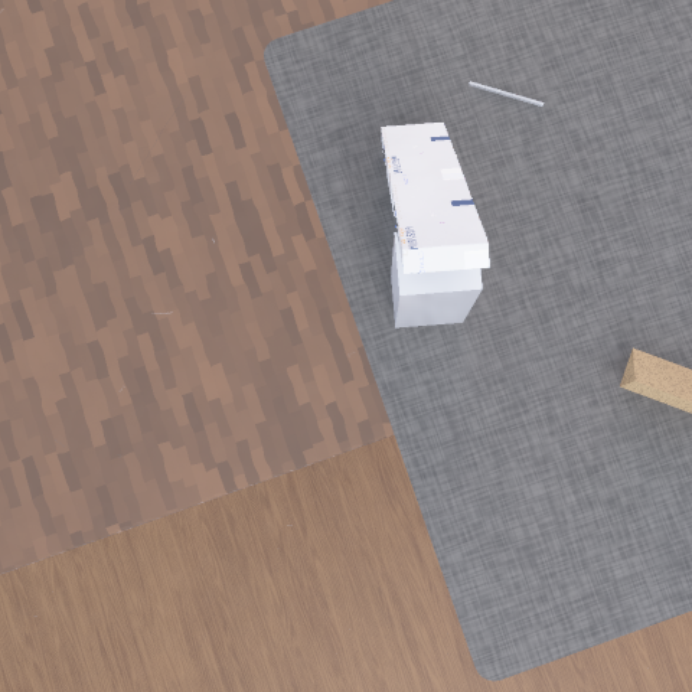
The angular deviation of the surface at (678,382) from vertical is 35 degrees.
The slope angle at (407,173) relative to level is 53 degrees.
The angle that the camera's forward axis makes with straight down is 8 degrees.
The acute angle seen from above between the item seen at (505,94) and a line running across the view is 17 degrees.
